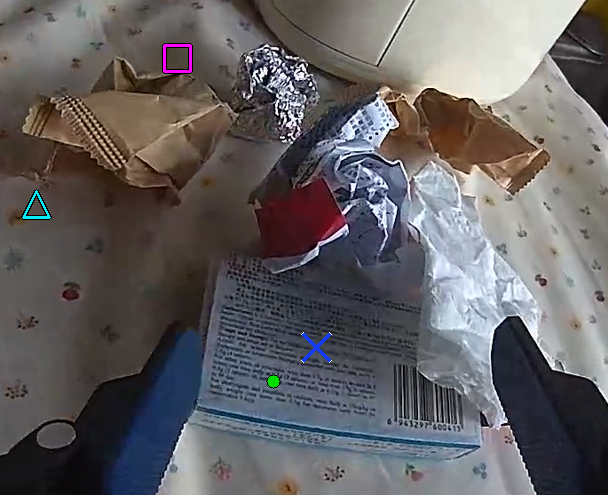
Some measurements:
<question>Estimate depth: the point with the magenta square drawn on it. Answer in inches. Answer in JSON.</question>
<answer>{"estimate_in": 10.4}</answer>
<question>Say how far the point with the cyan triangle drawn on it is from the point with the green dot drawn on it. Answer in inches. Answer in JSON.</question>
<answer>{"estimate_in": 4.6}</answer>
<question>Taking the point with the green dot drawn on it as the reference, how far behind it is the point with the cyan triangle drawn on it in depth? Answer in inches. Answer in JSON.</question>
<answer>{"estimate_in": 1.1}</answer>
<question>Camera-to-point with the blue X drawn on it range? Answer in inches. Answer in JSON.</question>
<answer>{"estimate_in": 7.2}</answer>
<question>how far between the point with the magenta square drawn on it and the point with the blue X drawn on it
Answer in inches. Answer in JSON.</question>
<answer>{"estimate_in": 6.7}</answer>
